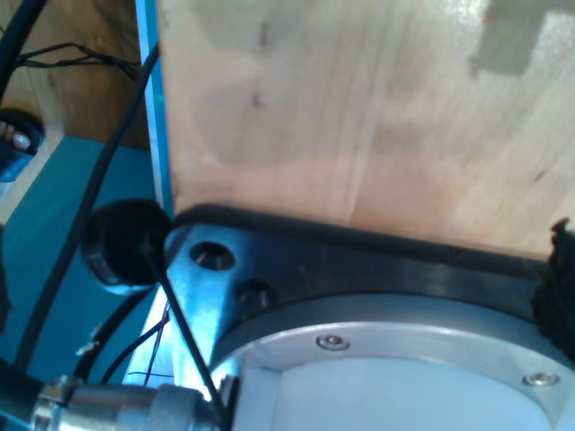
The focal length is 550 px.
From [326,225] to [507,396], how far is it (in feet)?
0.206

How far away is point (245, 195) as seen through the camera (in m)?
0.130

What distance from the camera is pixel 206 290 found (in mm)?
152

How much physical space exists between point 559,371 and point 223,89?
10.7 centimetres

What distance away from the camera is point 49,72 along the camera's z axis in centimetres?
132.2

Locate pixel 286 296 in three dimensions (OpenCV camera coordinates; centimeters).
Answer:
(0.0, 2.1, 14.5)

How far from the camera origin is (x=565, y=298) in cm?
12.4

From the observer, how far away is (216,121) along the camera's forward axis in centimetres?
11.6

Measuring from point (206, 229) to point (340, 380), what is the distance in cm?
5.0

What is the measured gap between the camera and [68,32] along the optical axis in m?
1.230

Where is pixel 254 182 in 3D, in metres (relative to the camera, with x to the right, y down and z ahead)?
(-0.007, -0.008, 0.127)

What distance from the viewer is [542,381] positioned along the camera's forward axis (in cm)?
14.2

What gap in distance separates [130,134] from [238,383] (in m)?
1.364

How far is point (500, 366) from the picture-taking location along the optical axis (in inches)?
5.48

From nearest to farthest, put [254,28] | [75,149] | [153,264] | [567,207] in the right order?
[254,28] → [567,207] → [153,264] → [75,149]

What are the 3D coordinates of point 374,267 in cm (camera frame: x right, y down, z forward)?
(2.2, 1.2, 13.4)

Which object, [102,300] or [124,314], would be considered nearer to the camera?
[124,314]

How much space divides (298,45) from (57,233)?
1287mm

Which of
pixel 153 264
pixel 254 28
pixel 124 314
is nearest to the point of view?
pixel 254 28

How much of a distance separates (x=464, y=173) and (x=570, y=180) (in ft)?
0.069

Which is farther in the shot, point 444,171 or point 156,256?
point 156,256

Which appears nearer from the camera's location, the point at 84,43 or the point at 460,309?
the point at 460,309

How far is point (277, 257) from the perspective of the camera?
0.450 ft
